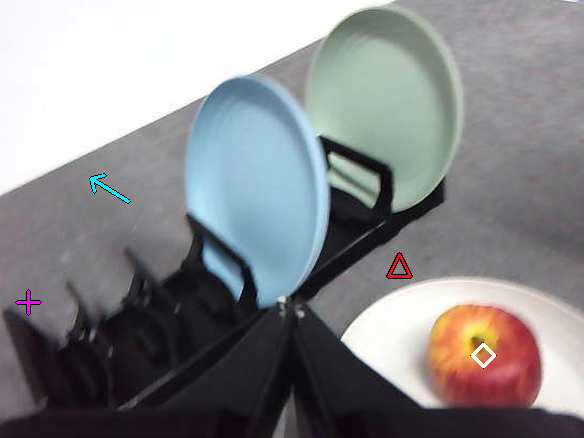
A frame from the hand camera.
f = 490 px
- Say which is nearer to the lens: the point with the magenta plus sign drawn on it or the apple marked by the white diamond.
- the apple marked by the white diamond
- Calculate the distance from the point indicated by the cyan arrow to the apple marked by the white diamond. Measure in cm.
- 58.3 cm
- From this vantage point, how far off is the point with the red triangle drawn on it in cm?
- 45.6 cm
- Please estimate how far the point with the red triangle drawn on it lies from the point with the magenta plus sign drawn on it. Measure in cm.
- 38.5 cm
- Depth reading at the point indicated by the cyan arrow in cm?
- 70.0 cm
